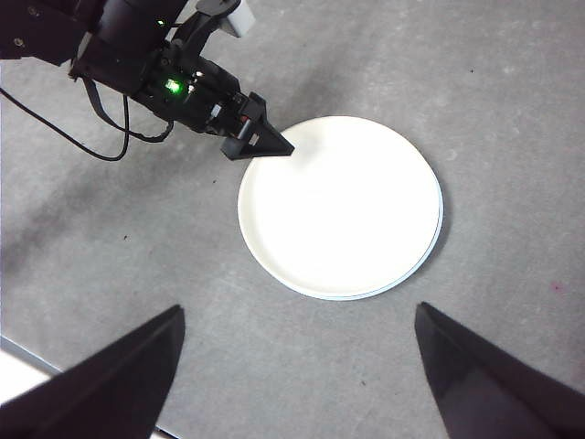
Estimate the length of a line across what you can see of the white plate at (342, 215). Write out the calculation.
Actual span ≈ 20.2 cm
Opposite edges: (270, 272), (412, 145)
Span in pixels = √((412 − 270)² + (272 − 145)²) = 191 px
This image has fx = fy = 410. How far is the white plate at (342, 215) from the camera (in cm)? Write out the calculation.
Depth = focal length × actual span ÷ span in pixels = 410 × 20.2 ÷ 191 = 43.4 cm
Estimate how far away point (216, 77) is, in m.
0.353
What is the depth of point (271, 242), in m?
0.436
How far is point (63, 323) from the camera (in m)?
0.449
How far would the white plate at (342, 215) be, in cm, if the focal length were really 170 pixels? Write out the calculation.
Depth = focal length × actual span ÷ span in pixels = 170 × 20.2 ÷ 191 = 18.0 cm
